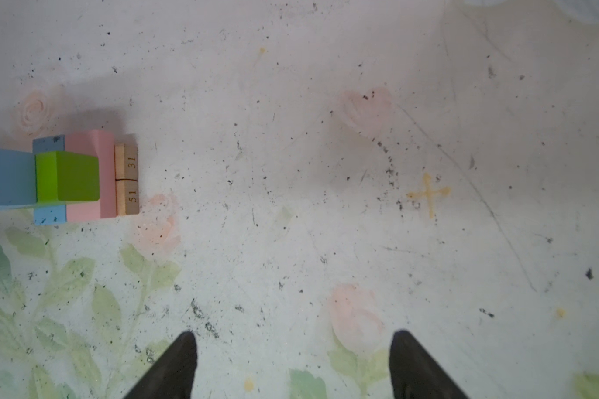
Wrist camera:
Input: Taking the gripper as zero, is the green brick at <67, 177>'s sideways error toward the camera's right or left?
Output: left
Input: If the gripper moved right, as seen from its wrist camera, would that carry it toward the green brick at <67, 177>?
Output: no
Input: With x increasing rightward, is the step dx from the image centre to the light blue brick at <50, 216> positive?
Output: no
